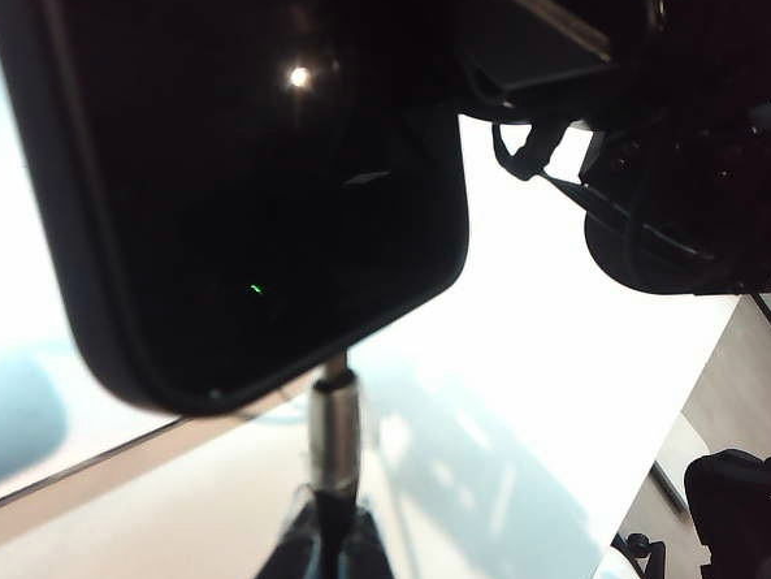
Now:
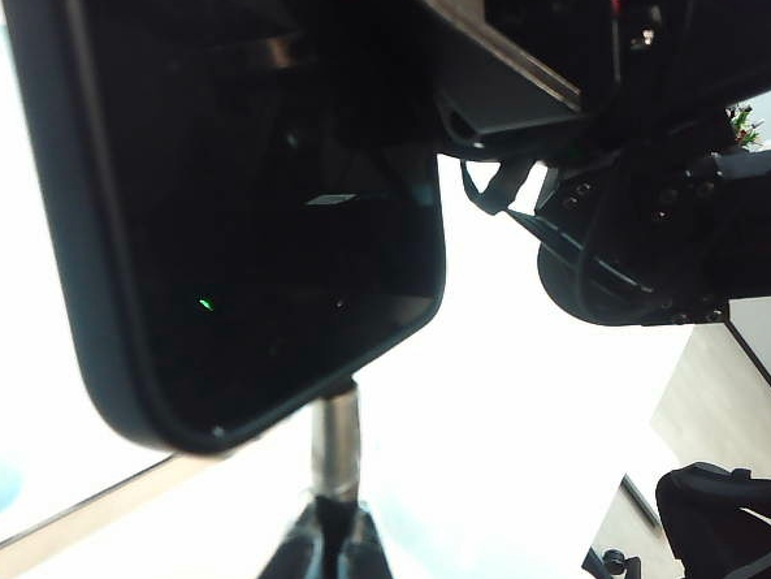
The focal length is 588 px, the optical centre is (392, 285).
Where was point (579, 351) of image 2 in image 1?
[616, 329]
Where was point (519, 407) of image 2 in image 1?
[553, 382]
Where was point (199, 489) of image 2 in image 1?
[229, 445]
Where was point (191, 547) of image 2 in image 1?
[220, 501]
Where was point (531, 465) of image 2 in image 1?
[564, 441]
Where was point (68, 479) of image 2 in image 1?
[98, 426]
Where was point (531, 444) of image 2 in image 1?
[564, 420]
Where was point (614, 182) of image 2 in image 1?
[679, 134]
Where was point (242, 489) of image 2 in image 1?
[272, 448]
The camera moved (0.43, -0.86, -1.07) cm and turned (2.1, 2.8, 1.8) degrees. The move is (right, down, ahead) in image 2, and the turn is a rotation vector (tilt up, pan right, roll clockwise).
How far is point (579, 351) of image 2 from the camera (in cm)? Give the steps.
Same point in image 1: (616, 329)
Lens distortion: small
With the camera's turn undone = (616, 329) rotated by (-2.1, -2.8, -1.8) degrees = (586, 343)
Disparity in y = 343 - 351 = -8 px, too small to triangulate
Depth by eye ≈ 60.2 cm
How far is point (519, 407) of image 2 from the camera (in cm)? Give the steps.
Same point in image 1: (553, 382)
Lens distortion: small
With the camera's turn undone = (553, 382) rotated by (-2.1, -2.8, -1.8) degrees = (527, 398)
Disparity in y = 398 - 407 = -9 px, too small to triangulate
Depth by eye ≈ 46.8 cm
